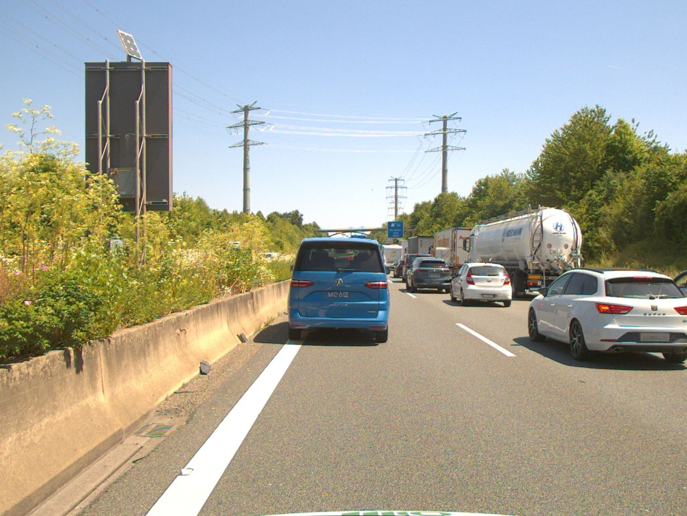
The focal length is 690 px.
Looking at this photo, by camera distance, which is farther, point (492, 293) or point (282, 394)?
point (492, 293)

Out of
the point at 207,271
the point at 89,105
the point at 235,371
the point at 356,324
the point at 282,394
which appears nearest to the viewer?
the point at 282,394

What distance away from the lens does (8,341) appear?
456 cm

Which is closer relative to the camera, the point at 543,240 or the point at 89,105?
the point at 89,105

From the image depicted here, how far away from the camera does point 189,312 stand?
369 inches

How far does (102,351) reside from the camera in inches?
239

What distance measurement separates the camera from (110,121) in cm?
1025

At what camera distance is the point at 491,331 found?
1528 centimetres

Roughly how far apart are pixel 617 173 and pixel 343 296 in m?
53.6

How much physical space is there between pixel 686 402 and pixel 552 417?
73.1 inches

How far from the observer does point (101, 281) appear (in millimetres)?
6287

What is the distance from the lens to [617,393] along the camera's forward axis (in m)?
8.07

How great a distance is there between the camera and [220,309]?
11.3 m

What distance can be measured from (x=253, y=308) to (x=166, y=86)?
18.7 ft

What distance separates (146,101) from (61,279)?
5.34 meters

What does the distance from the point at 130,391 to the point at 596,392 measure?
525 centimetres

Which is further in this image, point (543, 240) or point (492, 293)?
point (543, 240)

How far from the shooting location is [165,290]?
861cm

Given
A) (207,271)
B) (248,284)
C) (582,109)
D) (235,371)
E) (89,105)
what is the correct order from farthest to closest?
(582,109), (248,284), (207,271), (89,105), (235,371)

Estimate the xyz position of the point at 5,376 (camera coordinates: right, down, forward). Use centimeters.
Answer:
(-213, 71, 444)

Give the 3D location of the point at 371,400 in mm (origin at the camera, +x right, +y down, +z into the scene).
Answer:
(309, 1495, 7656)

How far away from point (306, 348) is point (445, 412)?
497 cm

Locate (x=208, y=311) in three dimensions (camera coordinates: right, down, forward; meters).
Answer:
(-2.01, 0.75, 10.42)
